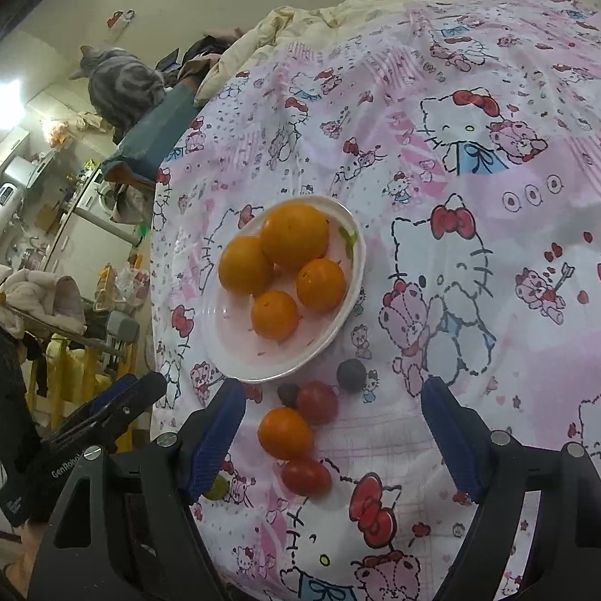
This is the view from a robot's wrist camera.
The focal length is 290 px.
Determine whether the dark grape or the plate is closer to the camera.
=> The dark grape
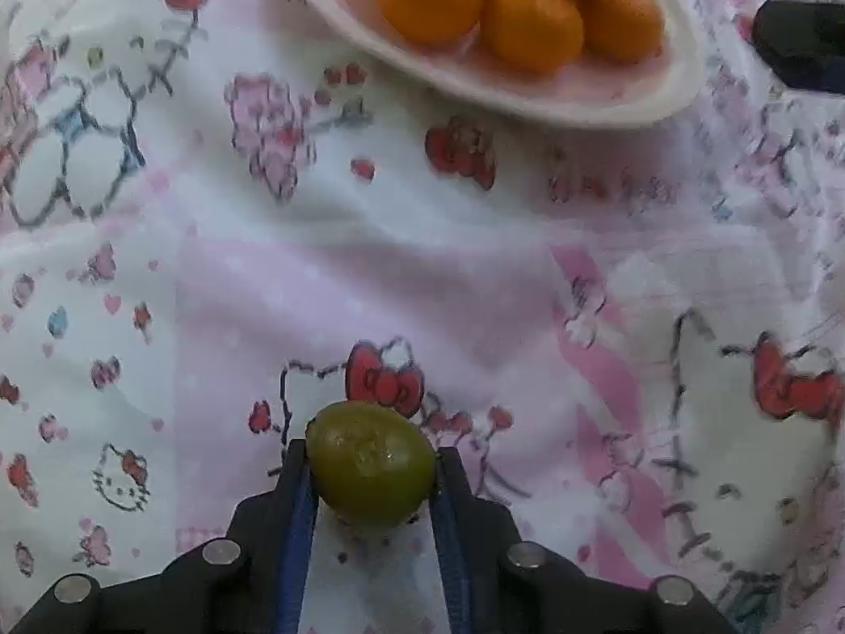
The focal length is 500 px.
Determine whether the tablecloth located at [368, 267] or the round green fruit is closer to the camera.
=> The round green fruit
